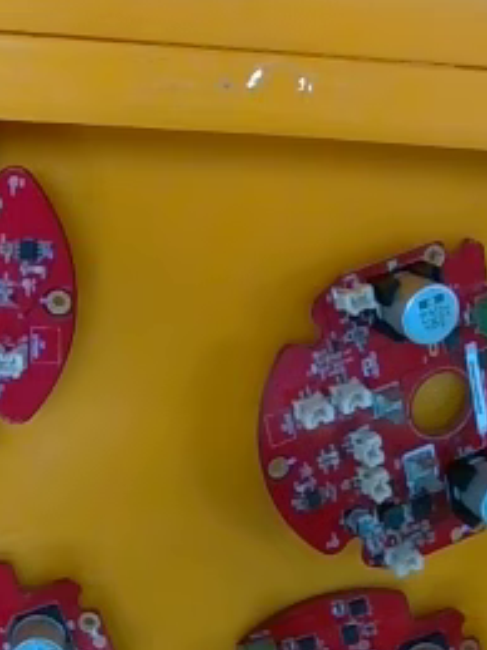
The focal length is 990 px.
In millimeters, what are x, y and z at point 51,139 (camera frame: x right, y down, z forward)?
(-47, -46, 240)

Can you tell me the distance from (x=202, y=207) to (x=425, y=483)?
0.102 meters

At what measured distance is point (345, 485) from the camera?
274 millimetres

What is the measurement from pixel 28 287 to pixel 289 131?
82mm

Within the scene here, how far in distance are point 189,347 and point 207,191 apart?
1.66 inches

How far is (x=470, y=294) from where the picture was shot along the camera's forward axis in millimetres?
274

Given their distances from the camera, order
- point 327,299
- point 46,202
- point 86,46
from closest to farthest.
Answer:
point 86,46 → point 46,202 → point 327,299

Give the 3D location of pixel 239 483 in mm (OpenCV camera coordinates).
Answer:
(-1, 45, 282)

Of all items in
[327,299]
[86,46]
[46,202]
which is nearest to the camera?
[86,46]

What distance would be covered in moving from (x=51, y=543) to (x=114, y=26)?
0.157m

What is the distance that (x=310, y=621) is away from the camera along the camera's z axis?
0.987 feet

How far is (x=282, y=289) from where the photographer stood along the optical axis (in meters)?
0.266

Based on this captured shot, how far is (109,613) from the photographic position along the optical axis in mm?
288

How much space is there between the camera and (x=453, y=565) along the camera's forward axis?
1.011ft

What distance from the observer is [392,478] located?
0.279 m

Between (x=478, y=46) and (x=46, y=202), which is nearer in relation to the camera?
(x=478, y=46)

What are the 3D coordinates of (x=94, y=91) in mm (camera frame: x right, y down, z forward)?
(-27, -42, 178)

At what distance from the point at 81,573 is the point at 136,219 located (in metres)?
0.105

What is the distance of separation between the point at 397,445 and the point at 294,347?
4.3cm

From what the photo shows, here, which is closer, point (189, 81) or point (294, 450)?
point (189, 81)

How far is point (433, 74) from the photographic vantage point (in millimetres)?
190

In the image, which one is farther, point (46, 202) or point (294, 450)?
point (294, 450)

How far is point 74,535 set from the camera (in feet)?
0.909
